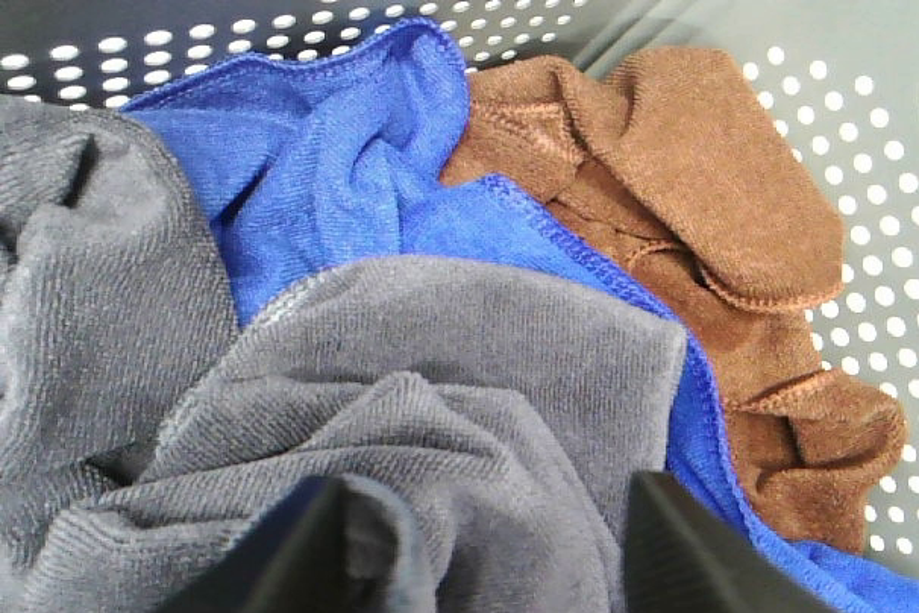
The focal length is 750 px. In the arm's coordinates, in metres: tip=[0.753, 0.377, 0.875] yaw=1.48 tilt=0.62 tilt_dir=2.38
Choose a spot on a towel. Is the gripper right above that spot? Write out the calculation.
Towel: at (455, 351)
Spot straight below the gripper: (401, 499)
Offset right in the image ~ 0.025 m
Offset up in the image ~ 0.034 m
Image right, in the arm's axes = (cos(yaw), sin(yaw)) = (cos(1.48), sin(1.48)) = (0.091, 0.996)
Image up, in the arm's axes = (-sin(yaw), cos(yaw)) = (-0.996, 0.091)
Move = offset right * image right + offset up * image up = 0.025 * (0.091, 0.996) + 0.034 * (-0.996, 0.091) = (-0.032, 0.028) m
New position = tip + move = (0.753, 0.377) + (-0.032, 0.028) = (0.721, 0.405) m
Length of the move = sqrt((-0.032)**2 + 0.028**2) = 0.043 m
Lined up (within 0.02 m)? 0.043 >= 0.02, so no
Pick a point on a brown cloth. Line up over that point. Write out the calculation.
Brown cloth: at (683, 182)
Spot straight below the gripper: (401, 499)
Offset right in the image ~ 0.097 m
Offset up in the image ~ 0.089 m
Image right, in the arm's axes = (cos(yaw), sin(yaw)) = (cos(1.48), sin(1.48)) = (0.091, 0.996)
Image up, in the arm's axes = (-sin(yaw), cos(yaw)) = (-0.996, 0.091)
Move = offset right * image right + offset up * image up = 0.097 * (0.091, 0.996) + 0.089 * (-0.996, 0.091) = (-0.080, 0.105) m
New position = tip + move = (0.753, 0.377) + (-0.080, 0.105) = (0.673, 0.482) m
Length of the move = sqrt((-0.080)**2 + 0.105**2) = 0.132 m
Lined up already (within 0.02 m)? 0.132 >= 0.02, so no
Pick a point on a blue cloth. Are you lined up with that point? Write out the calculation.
Blue cloth: at (351, 150)
Spot straight below the gripper: (401, 499)
Offset right in the image ~ -0.004 m
Offset up in the image ~ 0.086 m
Image right, in the arm's axes = (cos(yaw), sin(yaw)) = (cos(1.48), sin(1.48)) = (0.091, 0.996)
Image up, in the arm's axes = (-sin(yaw), cos(yaw)) = (-0.996, 0.091)
Move = offset right * image right + offset up * image up = -0.004 * (0.091, 0.996) + 0.086 * (-0.996, 0.091) = (-0.086, 0.004) m
New position = tip + move = (0.753, 0.377) + (-0.086, 0.004) = (0.667, 0.381) m
Length of the move = sqrt((-0.086)**2 + 0.004**2) = 0.086 m
Lined up (within 0.02 m)? 0.086 >= 0.02, so no
